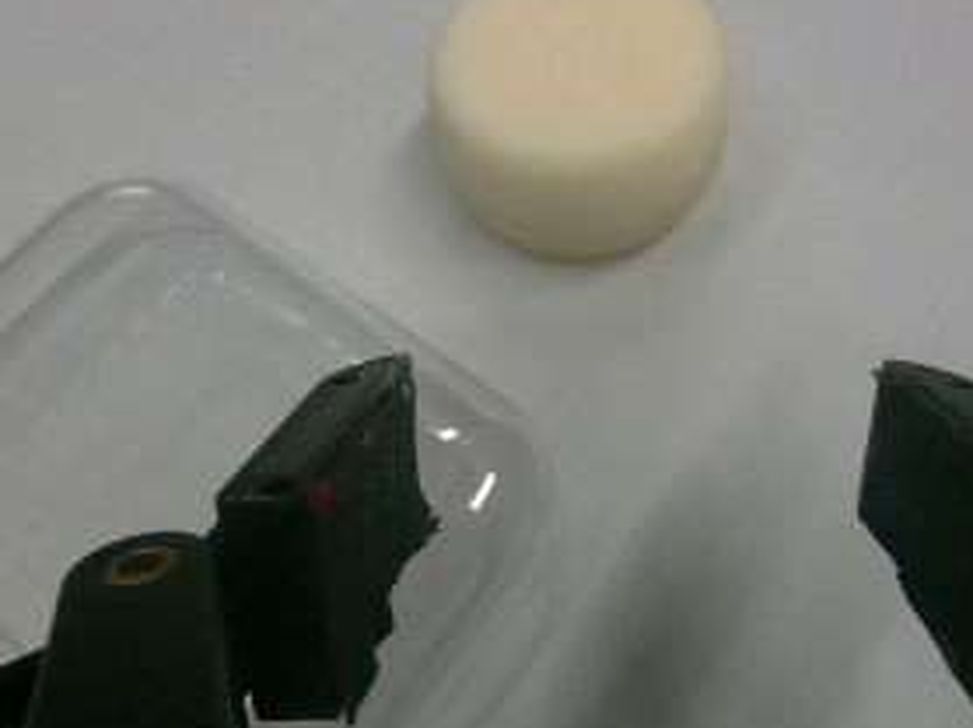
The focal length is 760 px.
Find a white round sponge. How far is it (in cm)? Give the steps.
Location: (582, 99)
Endpoints: (432, 115), (726, 115)
Span in pixels = 726 - 432 = 294 px
Physical span ~ 6.0 cm
Distance from the camera = focal length * physical span / span in pixels = 760 * 6.0 / 294 = 15.5 cm
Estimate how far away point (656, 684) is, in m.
0.142
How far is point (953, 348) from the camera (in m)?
0.163
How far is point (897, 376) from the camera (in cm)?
9.5
